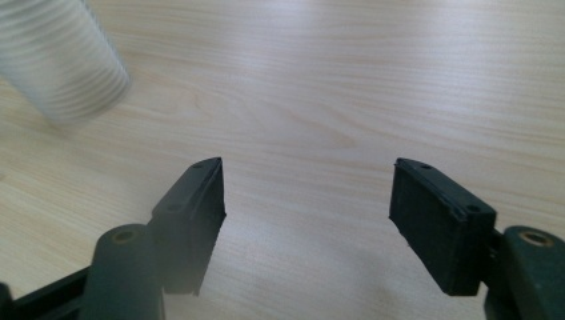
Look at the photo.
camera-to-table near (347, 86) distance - 20.0 cm
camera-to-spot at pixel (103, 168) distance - 17.8 cm
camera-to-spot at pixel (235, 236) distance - 14.2 cm
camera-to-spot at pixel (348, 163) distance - 16.1 cm
